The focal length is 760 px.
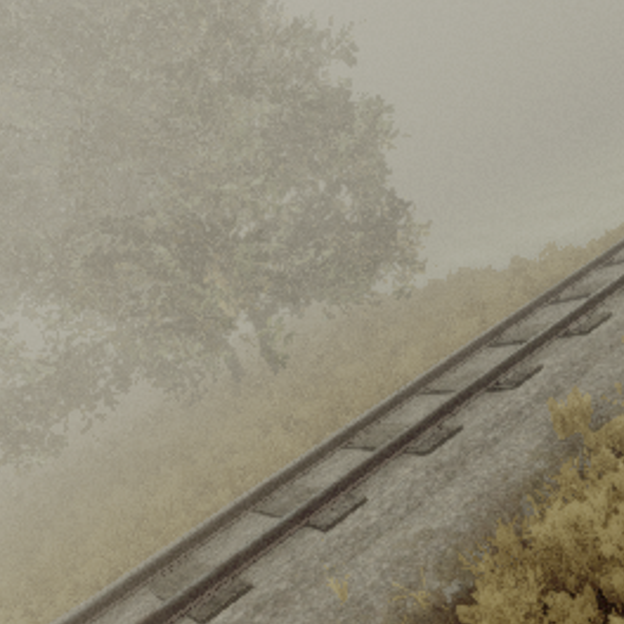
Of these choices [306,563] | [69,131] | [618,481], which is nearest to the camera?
[618,481]

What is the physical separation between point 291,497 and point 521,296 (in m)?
7.05

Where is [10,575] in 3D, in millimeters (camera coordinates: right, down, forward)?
(-4989, 4554, 13582)

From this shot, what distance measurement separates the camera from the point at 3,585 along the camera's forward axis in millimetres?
13242

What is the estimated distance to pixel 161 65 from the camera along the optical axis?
53.1ft

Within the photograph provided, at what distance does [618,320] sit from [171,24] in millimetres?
11141

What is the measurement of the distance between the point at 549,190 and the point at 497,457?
34.6 metres

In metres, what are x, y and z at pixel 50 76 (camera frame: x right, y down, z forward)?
(-4.78, -4.39, 16.03)

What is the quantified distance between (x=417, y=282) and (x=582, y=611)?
81.0 ft

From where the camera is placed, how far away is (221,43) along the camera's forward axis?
15792 millimetres

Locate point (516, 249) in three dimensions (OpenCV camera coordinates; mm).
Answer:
(6955, -2053, 24796)

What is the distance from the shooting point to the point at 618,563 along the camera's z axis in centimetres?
527

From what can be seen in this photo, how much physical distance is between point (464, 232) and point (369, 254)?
21.0 metres

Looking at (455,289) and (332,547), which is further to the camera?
(455,289)

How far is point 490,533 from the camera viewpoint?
20.4 feet

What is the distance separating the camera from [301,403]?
1503 cm

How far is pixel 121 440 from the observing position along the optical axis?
21687 mm

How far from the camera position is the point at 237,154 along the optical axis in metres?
16.1

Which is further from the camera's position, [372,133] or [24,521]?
[372,133]

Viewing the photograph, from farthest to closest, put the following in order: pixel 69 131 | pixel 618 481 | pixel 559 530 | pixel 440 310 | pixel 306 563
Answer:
pixel 440 310 → pixel 69 131 → pixel 306 563 → pixel 618 481 → pixel 559 530

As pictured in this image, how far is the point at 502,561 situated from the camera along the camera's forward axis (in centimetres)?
537

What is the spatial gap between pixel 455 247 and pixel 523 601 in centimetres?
3098
